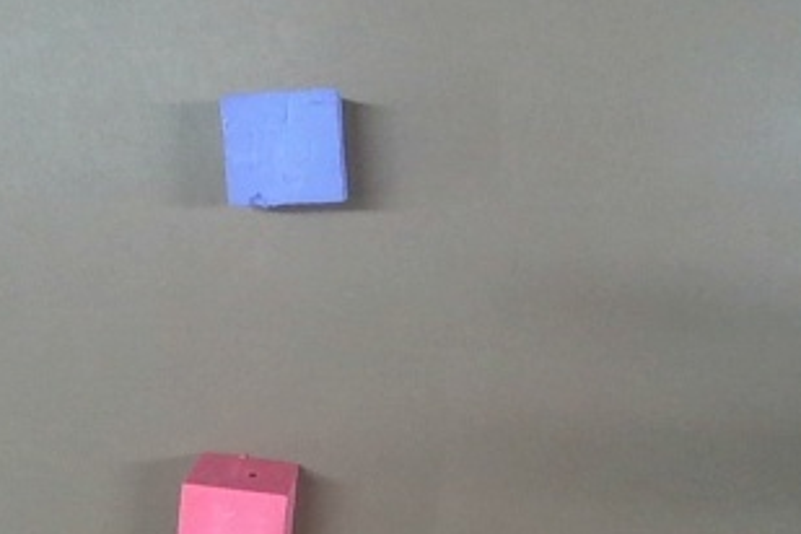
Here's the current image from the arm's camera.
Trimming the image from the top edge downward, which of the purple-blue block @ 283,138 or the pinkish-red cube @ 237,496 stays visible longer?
the pinkish-red cube

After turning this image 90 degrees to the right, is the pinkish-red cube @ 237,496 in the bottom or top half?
top

